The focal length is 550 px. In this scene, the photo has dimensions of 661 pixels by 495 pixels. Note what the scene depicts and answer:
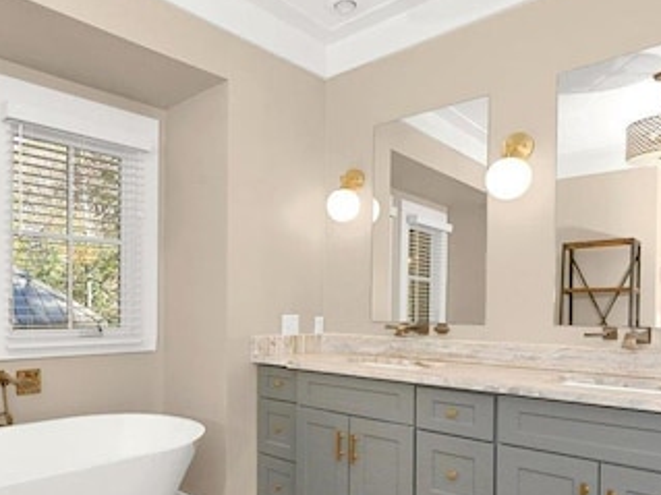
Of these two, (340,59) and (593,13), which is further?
(340,59)

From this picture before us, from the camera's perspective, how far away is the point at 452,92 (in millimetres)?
3029

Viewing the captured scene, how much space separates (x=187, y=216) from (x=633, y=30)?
218 cm

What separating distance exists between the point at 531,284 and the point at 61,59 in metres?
2.45

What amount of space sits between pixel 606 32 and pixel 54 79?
2538 millimetres

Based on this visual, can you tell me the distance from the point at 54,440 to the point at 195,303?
1.06m

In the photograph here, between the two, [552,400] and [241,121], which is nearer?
[552,400]

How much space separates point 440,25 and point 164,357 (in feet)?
7.69

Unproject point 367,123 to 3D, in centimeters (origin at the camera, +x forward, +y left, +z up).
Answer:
(334, -18, 69)

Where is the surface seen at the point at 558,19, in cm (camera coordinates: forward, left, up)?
(275, -96, 97)

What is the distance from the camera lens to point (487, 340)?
277cm

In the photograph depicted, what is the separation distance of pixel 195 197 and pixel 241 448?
4.62ft

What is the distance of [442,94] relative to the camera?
307 cm

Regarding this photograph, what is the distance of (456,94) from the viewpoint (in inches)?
119

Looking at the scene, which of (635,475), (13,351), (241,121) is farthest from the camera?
(241,121)

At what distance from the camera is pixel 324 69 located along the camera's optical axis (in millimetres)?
3545

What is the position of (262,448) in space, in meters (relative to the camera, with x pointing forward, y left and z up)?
(2.85, 0.38, -1.10)

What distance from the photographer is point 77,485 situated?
1.63 metres

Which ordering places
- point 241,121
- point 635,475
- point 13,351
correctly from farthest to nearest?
point 241,121
point 13,351
point 635,475

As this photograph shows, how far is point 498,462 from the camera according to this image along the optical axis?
2.07 meters

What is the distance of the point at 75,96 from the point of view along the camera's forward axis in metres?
2.83

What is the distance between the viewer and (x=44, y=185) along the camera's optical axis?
268 centimetres
